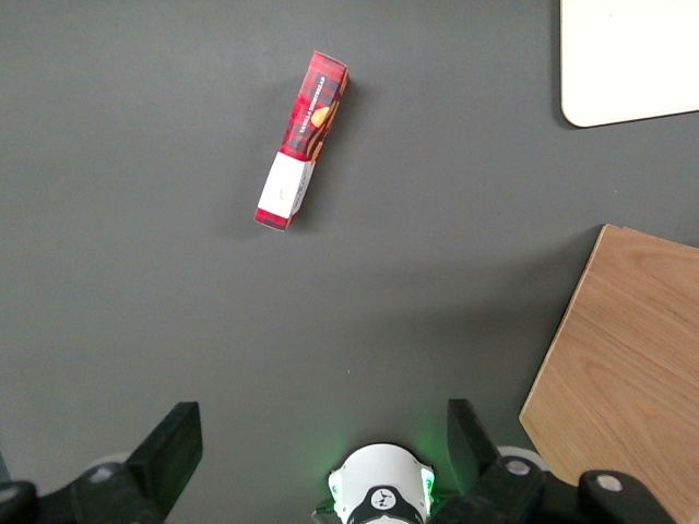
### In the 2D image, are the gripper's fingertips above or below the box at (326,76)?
below

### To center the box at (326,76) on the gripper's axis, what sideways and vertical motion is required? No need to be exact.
left by 0.02 m, up by 0.21 m

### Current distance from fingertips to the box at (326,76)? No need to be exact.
roughly 0.42 m

